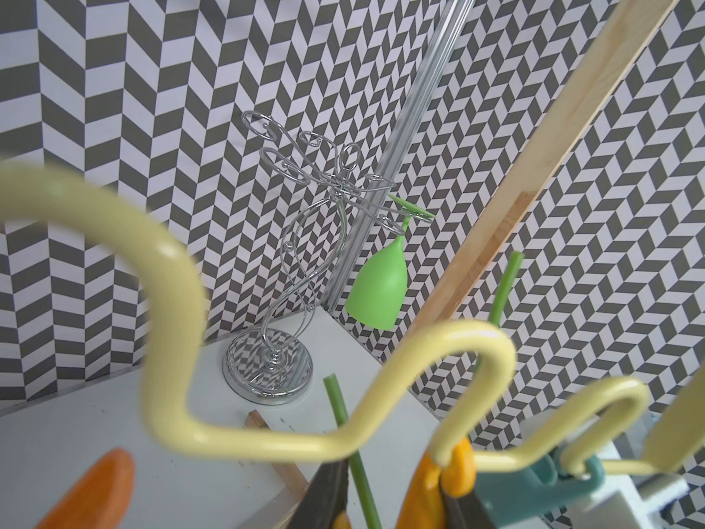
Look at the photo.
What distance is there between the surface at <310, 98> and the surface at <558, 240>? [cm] Approx. 43.4 centimetres.
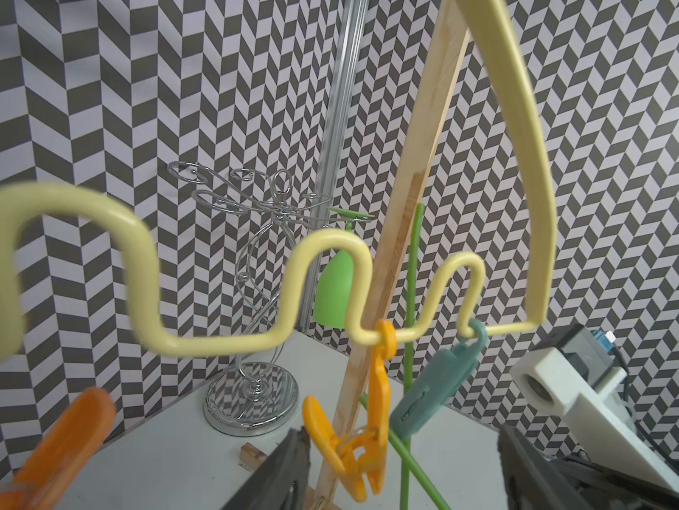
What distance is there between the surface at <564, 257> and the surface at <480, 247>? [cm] Approx. 15.1 centimetres.
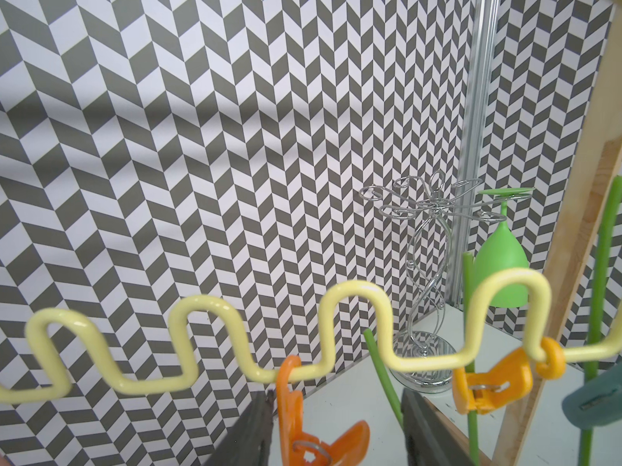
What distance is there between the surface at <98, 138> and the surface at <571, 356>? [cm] Approx. 38.0 centimetres.
